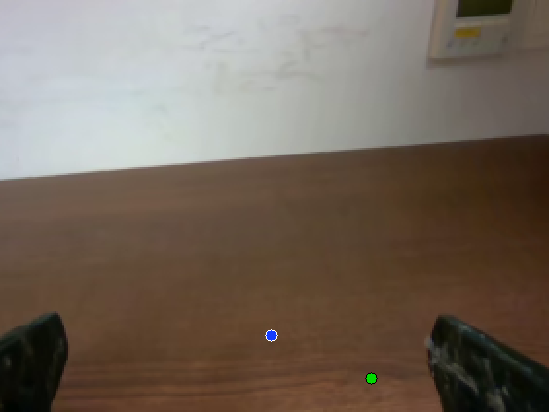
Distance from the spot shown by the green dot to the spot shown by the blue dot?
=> 3.2 inches
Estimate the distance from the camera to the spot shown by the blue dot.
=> 12.2 inches
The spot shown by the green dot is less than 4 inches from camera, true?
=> no
